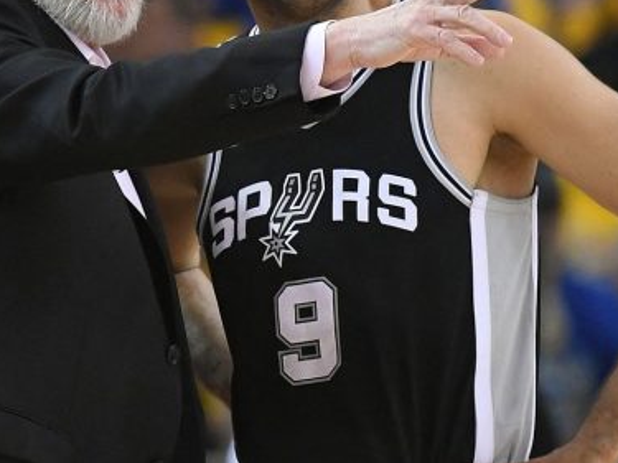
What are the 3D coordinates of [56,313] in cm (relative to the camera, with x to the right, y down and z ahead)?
(-43, 14, 749)

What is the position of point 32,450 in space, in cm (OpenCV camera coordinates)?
(-47, 37, 733)

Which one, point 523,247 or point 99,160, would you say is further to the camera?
point 523,247

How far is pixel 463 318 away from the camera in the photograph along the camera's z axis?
8.20m

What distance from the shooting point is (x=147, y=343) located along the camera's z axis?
7.71 m

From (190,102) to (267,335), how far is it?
145cm

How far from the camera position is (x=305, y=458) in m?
8.29

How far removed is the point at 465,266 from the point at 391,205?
181mm

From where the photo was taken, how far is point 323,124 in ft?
27.6

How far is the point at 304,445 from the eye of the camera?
8.29m

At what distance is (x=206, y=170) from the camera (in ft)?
28.8

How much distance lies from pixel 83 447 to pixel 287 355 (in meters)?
0.92

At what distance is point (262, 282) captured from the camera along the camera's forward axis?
837 cm

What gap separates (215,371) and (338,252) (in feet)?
3.32

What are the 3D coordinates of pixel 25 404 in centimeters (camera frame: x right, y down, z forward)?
(-48, 29, 737)

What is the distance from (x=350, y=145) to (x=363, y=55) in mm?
1416

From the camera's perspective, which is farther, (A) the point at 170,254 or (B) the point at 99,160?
(A) the point at 170,254

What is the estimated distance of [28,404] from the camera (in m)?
7.38

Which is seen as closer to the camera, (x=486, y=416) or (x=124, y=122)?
(x=124, y=122)

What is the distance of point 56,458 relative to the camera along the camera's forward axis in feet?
24.2

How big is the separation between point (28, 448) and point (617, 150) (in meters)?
1.40
